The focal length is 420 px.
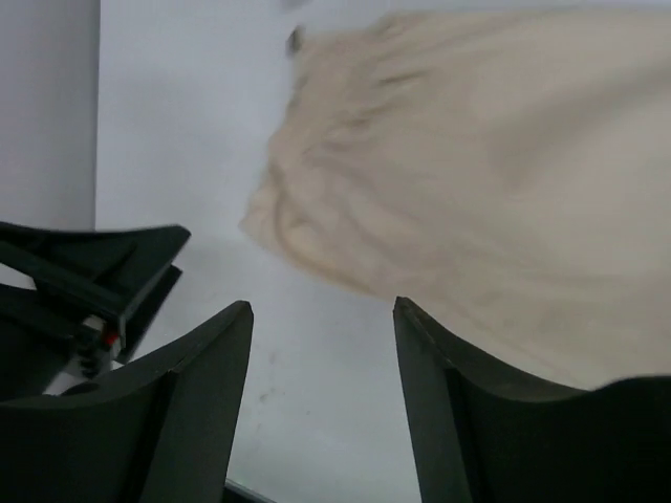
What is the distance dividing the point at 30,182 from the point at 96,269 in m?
0.39

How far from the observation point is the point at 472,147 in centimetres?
32.5

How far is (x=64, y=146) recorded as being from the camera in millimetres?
546

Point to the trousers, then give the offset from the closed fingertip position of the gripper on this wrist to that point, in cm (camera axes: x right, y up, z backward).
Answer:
(503, 158), offset (13.2, 9.2, -16.6)

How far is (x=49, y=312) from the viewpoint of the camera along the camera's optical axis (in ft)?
0.72

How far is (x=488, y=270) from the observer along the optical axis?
0.30 m

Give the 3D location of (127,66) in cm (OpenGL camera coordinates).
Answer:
(-24.6, 22.0, -48.0)

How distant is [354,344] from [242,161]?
0.699 ft

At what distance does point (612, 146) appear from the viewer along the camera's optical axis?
0.28m

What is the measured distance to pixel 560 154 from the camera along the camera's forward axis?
29.8cm

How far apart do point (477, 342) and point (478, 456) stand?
26.8 cm

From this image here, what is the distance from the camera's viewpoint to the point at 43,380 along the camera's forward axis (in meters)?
0.22

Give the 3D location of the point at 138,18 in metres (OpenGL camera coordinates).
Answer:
(-0.226, 0.269, -0.466)

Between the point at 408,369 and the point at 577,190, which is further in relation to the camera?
the point at 577,190

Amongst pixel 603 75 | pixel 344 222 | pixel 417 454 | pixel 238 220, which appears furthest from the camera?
pixel 238 220

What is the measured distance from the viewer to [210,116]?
0.43m

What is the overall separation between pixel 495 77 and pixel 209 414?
0.32 metres

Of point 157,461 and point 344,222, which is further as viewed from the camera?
point 344,222
